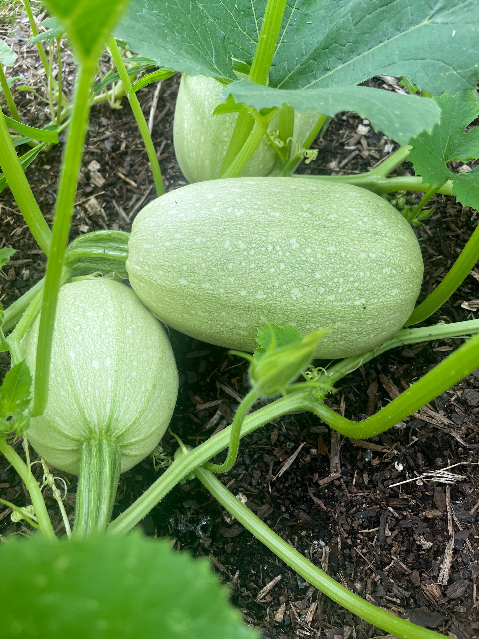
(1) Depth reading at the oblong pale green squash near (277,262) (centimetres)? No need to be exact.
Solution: It's roughly 56 centimetres from the lens.
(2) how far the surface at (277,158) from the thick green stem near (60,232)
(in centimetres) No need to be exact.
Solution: roughly 37 centimetres
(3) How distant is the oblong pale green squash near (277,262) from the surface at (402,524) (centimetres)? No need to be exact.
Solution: That's roughly 25 centimetres.
